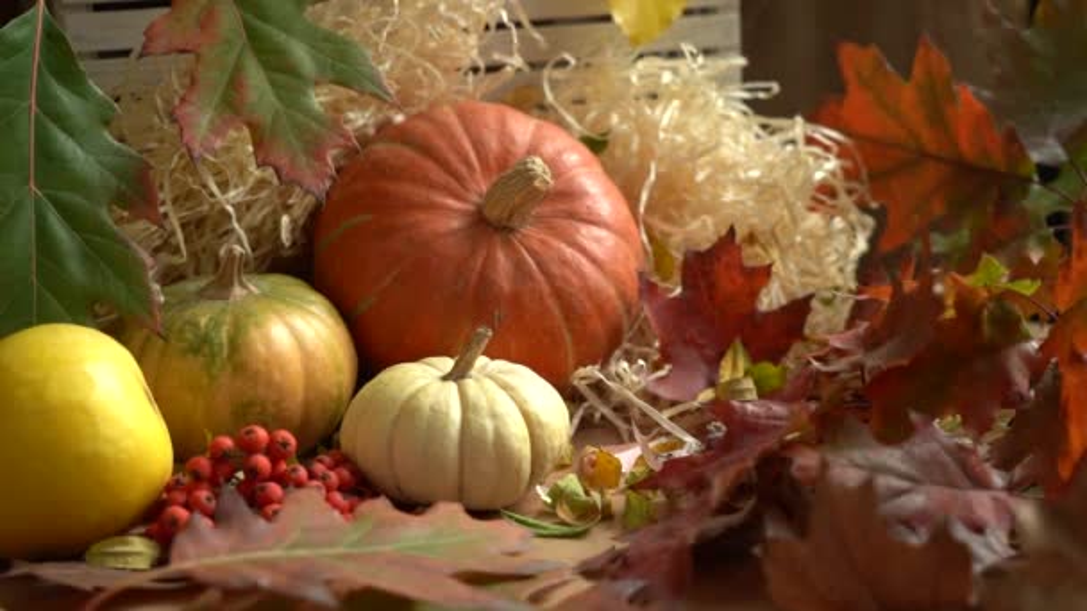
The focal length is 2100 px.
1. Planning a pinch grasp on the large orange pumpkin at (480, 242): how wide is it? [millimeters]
Approx. 129 millimeters.
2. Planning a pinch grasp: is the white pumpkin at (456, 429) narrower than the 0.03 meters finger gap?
Nope.
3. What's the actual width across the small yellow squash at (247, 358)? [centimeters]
Approx. 8.3 centimeters.
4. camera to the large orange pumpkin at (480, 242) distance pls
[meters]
Approx. 0.825 meters.
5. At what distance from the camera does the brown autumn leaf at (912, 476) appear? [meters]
Approx. 0.652 meters.
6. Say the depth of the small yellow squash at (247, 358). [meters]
Approx. 0.764 meters.
